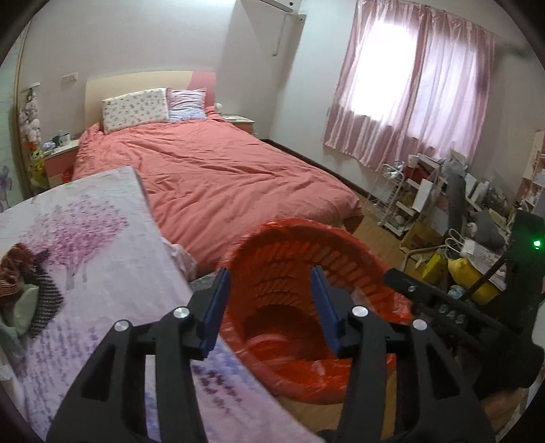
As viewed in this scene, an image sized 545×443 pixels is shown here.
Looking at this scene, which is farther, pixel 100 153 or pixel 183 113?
pixel 183 113

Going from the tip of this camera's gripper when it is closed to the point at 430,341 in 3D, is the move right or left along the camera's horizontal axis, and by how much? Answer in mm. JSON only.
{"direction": "right", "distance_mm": 59}

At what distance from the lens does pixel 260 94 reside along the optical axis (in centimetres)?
250.4

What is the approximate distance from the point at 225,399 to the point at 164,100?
2.203 meters

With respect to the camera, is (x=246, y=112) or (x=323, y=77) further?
(x=246, y=112)

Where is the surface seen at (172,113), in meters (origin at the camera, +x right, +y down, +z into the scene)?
(-0.959, -1.070, 1.678)

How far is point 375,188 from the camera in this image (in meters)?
2.104

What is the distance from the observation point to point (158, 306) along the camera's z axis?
6.77 inches

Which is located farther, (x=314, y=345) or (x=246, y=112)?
(x=246, y=112)

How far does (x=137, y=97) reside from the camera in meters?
1.376

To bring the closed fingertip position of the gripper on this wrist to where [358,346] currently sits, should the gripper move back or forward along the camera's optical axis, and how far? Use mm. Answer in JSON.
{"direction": "back", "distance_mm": 70}

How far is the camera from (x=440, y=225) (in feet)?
4.401

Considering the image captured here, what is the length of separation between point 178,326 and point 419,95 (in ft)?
7.808

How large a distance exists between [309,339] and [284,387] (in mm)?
275

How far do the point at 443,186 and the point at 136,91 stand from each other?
287.7cm

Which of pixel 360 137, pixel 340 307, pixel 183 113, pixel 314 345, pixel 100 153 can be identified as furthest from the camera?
pixel 360 137

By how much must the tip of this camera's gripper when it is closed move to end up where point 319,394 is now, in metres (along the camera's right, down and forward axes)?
(0.044, 0.121, 0.009)

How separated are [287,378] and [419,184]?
6.037ft

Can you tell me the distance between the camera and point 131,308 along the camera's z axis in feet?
0.526

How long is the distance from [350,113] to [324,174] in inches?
53.79

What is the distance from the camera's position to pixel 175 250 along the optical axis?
46.7cm

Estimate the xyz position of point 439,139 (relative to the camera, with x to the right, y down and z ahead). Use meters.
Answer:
(1.608, -0.805, 1.407)

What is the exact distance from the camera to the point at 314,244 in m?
0.359

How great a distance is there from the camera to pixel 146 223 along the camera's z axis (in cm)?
25.8

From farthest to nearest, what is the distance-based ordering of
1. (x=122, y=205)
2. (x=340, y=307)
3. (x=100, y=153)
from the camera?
(x=100, y=153)
(x=122, y=205)
(x=340, y=307)

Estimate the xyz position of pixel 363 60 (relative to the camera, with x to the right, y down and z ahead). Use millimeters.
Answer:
(1030, -1811, 1637)

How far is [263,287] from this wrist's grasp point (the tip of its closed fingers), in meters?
0.278
